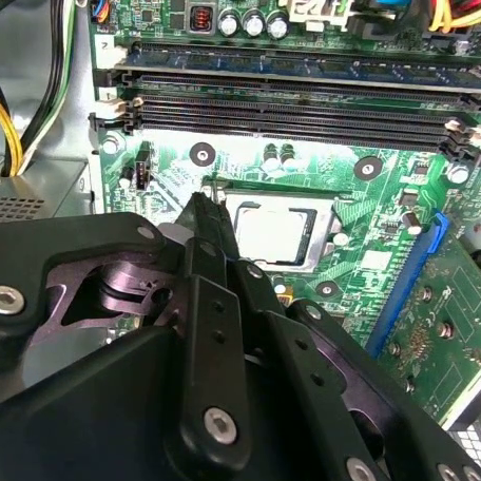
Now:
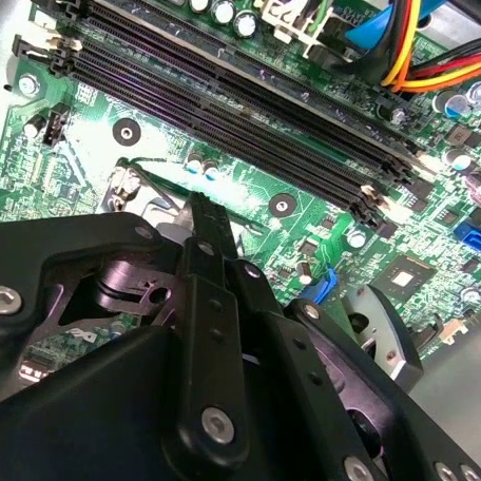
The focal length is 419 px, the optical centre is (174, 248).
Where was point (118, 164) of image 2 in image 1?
[204, 183]
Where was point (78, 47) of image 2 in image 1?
[140, 103]
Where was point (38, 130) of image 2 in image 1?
[130, 180]
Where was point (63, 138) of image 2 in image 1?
[152, 178]
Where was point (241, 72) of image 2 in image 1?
[286, 76]
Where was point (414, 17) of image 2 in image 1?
out of view
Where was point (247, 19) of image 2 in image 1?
[277, 22]
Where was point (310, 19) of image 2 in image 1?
[336, 2]
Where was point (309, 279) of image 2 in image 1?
[418, 228]
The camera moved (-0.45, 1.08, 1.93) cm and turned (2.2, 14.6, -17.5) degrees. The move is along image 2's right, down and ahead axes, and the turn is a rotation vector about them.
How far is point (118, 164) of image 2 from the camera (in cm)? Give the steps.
In image 1: (204, 183)
Lens distortion: small
Corrected for the turn = (204, 183) rotated by (-2.2, -14.6, 17.5) degrees = (114, 194)
Shift in y = 194 − 164 = 30 px
Pixels from centre = 194 − 248 = -54 px
Depth = (focal length × move down − pixels from centre × move ahead) ÷ shift = (419 × 1.08 − (-54) × 1.93) ÷ 30 = (452.52 − (-104.22)) ÷ 30 = 556.74 ÷ 30 = 18.6 cm
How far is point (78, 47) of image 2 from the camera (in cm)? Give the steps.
In image 1: (140, 103)
Lens distortion: small
Corrected for the turn = (140, 103) rotated by (-2.2, -14.6, 17.5) degrees = (76, 95)
Shift in y = 95 − 47 = 48 px
Pixels from centre = 95 − 248 = -153 px
Depth = (focal length × move down − pixels from centre × move ahead) ÷ shift = (419 × 1.08 − (-153) × 1.93) ÷ 48 = (452.52 − (-295.29)) ÷ 48 = 747.81 ÷ 48 = 15.6 cm
